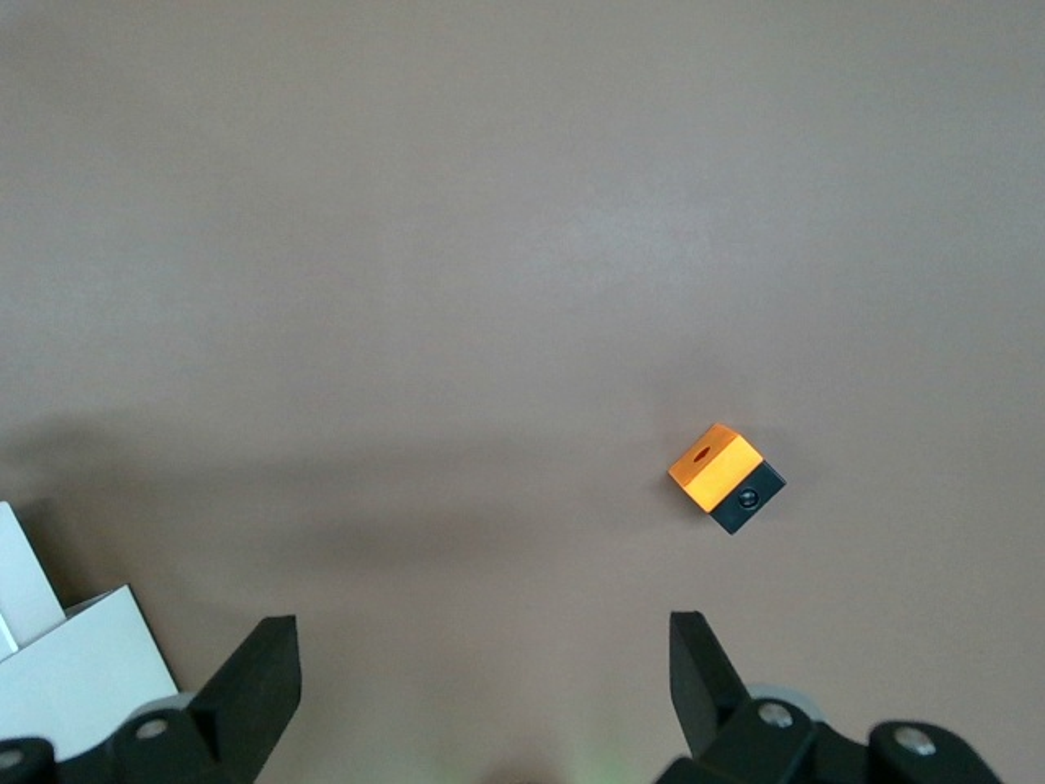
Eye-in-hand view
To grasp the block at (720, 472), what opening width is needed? approximately 8.9cm
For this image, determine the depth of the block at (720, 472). approximately 57.4cm
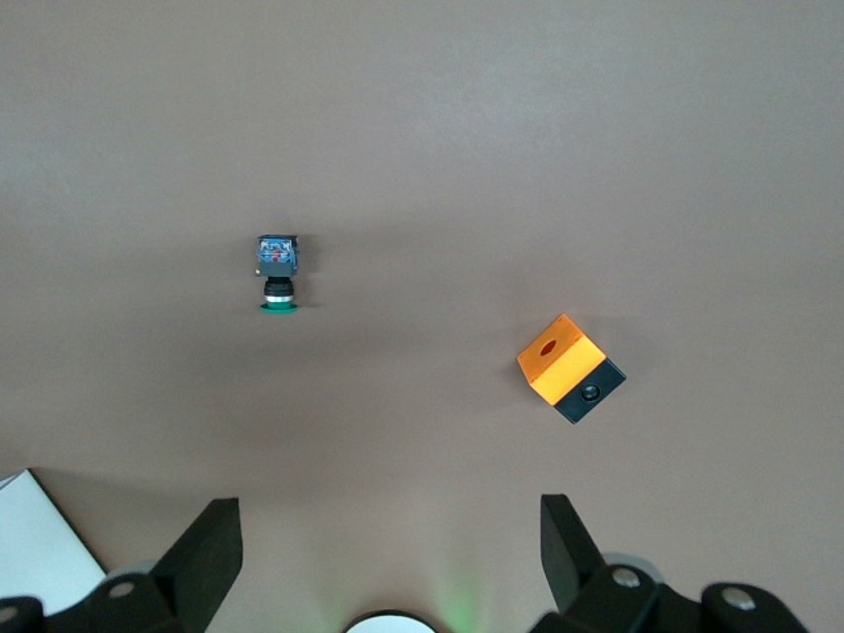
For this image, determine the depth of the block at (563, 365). approximately 48.8cm
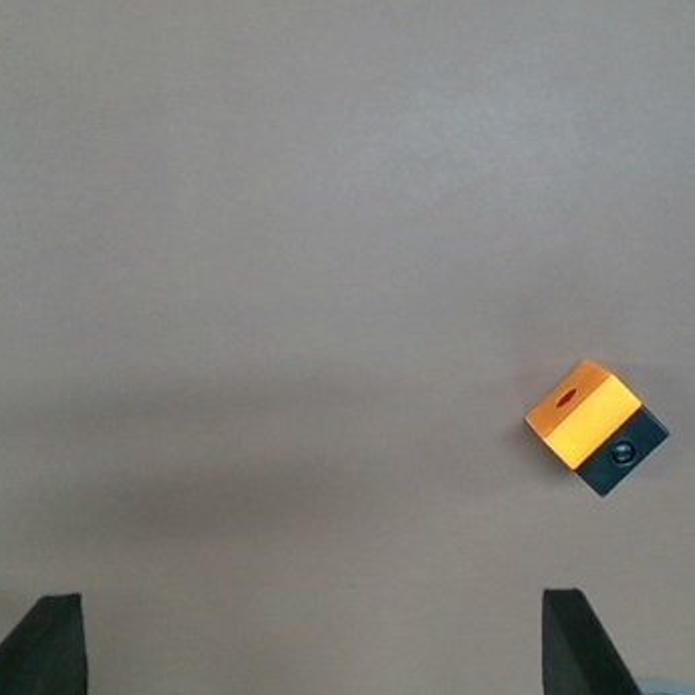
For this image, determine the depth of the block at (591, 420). approximately 57.5cm
